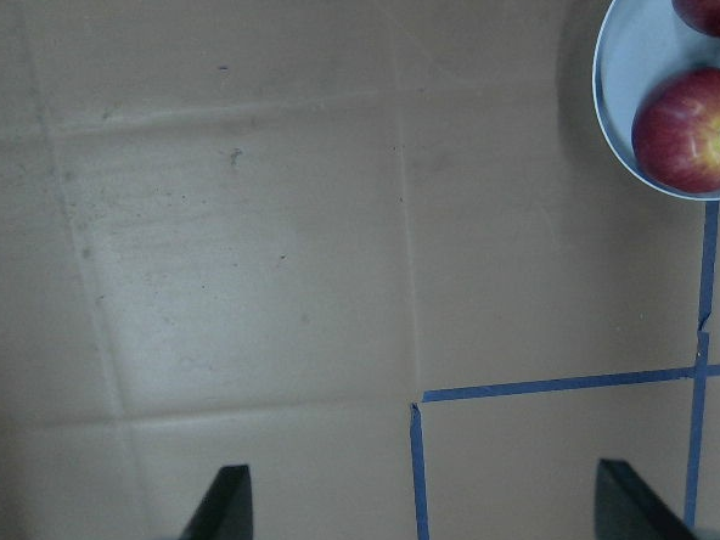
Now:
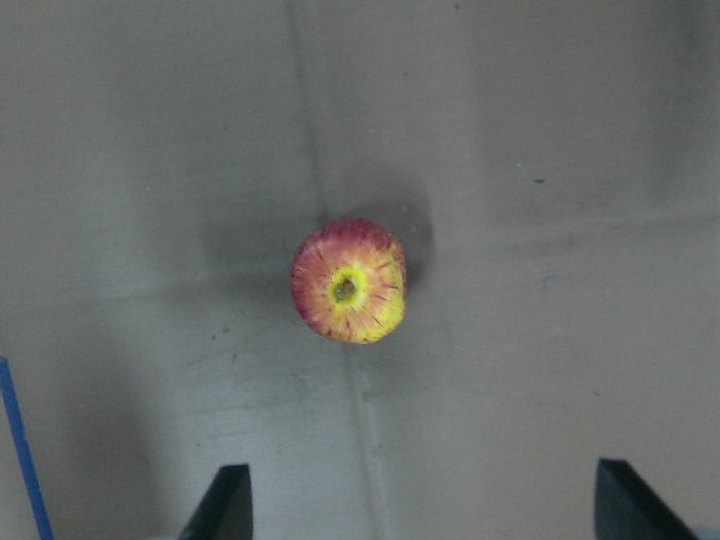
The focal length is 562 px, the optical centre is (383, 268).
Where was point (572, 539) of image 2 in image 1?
[273, 381]
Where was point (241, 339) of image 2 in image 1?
out of view
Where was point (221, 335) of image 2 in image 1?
out of view
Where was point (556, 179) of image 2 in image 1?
[237, 66]
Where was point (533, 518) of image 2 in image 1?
[239, 363]
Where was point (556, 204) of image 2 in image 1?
[239, 89]
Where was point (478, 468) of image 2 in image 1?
[190, 320]
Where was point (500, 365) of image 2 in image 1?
[201, 231]
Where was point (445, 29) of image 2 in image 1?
out of view
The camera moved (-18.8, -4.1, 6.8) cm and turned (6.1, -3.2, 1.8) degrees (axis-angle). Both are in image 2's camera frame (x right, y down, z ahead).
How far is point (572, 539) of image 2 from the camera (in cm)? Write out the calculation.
Same point in image 1: (273, 381)
Lens distortion: small
Without the rotation = (273, 381) rotated by (-6.1, 3.2, -1.8) degrees = (307, 447)
Shift in x = 307 - 572 = -265 px
Pixels from centre = 307 - 383 = -76 px
Depth = (focal length · move right - pixels from centre · move ahead) / shift = (562 · (-18.8) - (-76) · 6.8) / (-265) = (-10565.6 - (-516.8)) / (-265) = -10048.8 / (-265) = 37.9 cm
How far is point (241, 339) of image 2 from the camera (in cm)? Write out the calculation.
Same point in image 1: out of view, so can't triangulate
Depth ≈ 36.4 cm
